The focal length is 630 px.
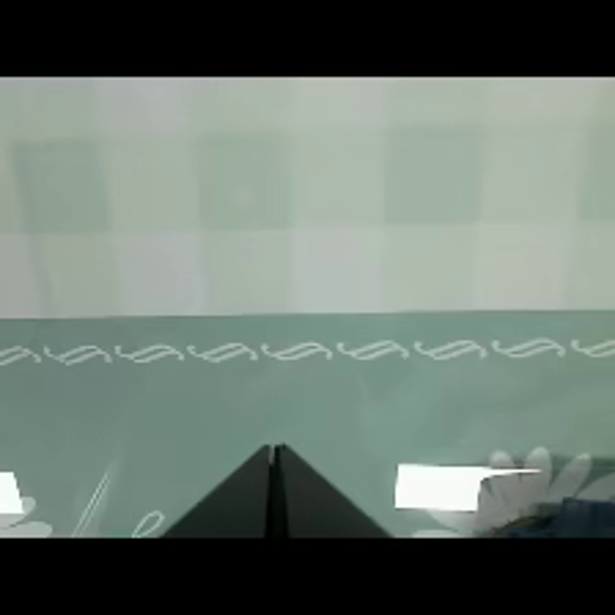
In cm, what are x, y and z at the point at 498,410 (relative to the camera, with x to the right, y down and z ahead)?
(11.8, 3.5, 32.0)

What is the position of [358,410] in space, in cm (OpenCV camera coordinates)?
(4.8, 3.6, 32.7)

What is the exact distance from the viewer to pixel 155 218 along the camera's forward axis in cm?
29.5

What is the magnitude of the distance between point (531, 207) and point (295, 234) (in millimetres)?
106

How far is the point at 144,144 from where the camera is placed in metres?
0.282

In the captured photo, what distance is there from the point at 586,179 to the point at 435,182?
0.211 feet

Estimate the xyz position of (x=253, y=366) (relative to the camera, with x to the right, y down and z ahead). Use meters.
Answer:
(-0.007, 0.013, 0.323)

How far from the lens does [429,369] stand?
0.317 metres

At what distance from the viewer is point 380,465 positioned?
0.338 meters

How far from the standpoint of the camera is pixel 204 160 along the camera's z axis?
0.284 meters

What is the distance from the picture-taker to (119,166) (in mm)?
287

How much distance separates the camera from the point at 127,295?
31.1 centimetres

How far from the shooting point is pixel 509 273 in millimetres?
294

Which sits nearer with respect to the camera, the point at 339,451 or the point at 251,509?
the point at 251,509

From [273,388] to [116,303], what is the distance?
90 millimetres

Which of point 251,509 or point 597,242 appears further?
point 597,242

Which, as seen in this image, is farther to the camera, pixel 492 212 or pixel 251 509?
pixel 492 212

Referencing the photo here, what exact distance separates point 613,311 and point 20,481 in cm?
32.2

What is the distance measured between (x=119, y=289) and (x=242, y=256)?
6.4 cm

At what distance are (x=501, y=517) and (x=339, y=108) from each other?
23.1cm

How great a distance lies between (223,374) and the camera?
32.5 cm
